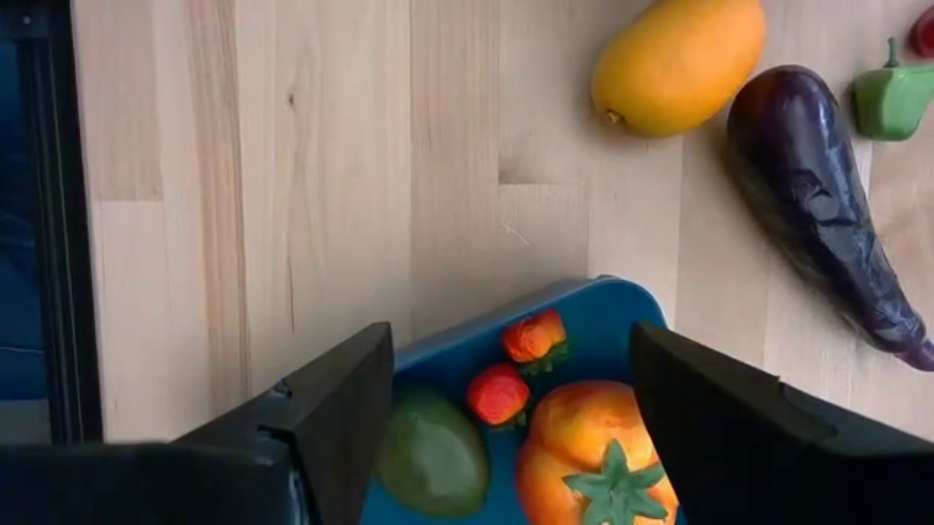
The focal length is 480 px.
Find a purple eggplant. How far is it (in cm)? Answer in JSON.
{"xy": [825, 204], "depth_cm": 20.3}
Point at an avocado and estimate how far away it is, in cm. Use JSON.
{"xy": [431, 455], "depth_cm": 21.6}
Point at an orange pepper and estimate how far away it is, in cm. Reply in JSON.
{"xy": [599, 452], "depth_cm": 19.7}
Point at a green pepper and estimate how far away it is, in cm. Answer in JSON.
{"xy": [892, 95], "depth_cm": 21.3}
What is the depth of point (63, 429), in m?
0.280
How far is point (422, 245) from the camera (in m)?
0.255
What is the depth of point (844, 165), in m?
0.201
